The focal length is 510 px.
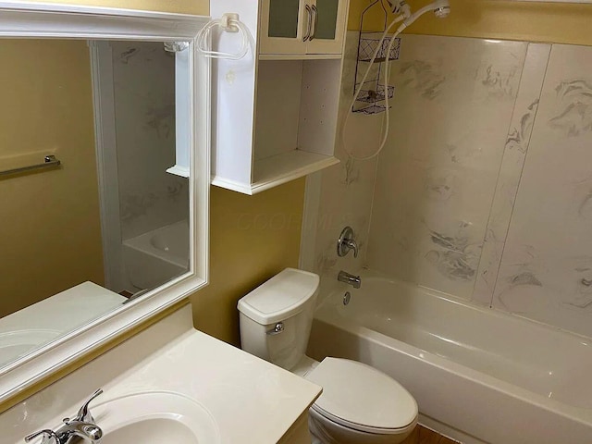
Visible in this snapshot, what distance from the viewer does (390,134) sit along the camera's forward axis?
2.60 meters

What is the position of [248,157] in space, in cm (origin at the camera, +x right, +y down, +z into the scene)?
(-13, -17, 135)

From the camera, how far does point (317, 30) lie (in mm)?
1458

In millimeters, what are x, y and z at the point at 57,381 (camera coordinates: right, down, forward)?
(-541, 362, 1150)

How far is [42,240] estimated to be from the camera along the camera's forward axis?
111cm

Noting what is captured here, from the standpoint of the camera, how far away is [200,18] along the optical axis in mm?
1236

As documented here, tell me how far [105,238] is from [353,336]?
1.28 m

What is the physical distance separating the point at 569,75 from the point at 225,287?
1661 mm

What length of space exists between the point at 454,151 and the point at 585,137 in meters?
0.55

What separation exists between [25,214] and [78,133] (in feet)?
0.68

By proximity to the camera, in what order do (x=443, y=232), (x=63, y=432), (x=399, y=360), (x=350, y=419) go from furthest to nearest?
(x=443, y=232)
(x=399, y=360)
(x=350, y=419)
(x=63, y=432)

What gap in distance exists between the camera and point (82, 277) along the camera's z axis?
1.21m

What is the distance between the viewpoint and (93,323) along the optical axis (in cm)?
120

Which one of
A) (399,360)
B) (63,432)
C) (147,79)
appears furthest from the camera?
(399,360)

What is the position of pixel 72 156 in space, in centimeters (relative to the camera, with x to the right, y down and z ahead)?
(-49, -14, 112)

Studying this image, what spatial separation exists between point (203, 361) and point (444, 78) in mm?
1732

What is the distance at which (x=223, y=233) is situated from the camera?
5.28 ft

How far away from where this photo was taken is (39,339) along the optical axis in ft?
3.61

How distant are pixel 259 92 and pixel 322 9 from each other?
321 mm

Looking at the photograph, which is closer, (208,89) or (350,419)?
(208,89)

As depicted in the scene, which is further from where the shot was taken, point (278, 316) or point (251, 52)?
point (278, 316)

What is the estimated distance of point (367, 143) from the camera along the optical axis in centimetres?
247

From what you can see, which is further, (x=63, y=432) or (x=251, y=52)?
(x=251, y=52)
